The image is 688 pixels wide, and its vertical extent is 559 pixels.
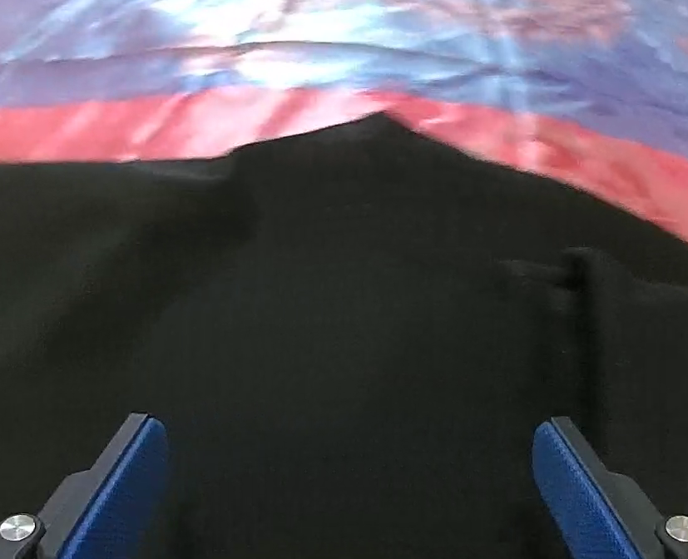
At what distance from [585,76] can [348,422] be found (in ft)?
1.075

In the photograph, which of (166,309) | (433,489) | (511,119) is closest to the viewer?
(433,489)

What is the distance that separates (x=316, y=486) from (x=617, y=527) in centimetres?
8.4

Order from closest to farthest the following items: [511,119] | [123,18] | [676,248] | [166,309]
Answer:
[166,309]
[676,248]
[511,119]
[123,18]

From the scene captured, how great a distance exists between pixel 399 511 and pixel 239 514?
44mm

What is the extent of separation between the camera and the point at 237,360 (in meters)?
0.156

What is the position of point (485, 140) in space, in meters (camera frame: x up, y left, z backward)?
(0.077, -0.079, -0.271)

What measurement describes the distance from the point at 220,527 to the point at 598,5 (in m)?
0.584

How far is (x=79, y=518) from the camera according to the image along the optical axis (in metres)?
0.070

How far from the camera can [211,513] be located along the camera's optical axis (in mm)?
126

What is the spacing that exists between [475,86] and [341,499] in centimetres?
27.1

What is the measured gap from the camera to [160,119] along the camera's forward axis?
0.285 m

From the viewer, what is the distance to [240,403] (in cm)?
14.7

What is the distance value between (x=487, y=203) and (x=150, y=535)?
174 millimetres

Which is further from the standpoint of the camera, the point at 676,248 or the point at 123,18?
the point at 123,18

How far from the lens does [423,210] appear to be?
200mm

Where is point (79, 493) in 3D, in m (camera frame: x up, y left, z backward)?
(-0.038, 0.048, -0.077)

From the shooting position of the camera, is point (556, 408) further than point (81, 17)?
No

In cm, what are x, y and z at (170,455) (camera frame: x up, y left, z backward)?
(-5.1, 5.0, -13.5)

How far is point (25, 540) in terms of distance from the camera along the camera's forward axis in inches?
2.39

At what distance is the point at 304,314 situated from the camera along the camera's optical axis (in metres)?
0.167

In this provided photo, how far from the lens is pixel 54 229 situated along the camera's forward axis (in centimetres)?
17.5

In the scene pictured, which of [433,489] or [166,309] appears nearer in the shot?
[433,489]
